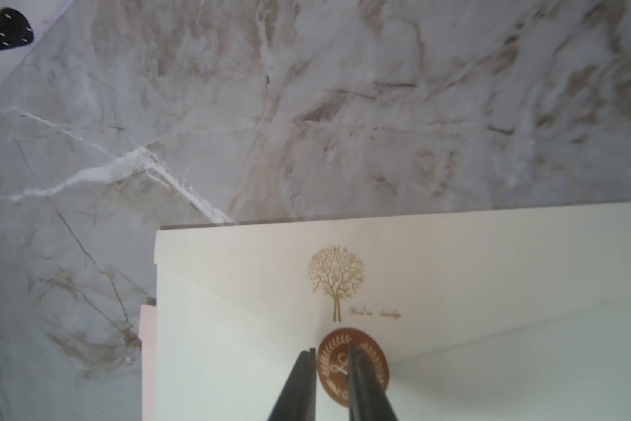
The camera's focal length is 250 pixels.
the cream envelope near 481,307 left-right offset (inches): 2 to the right
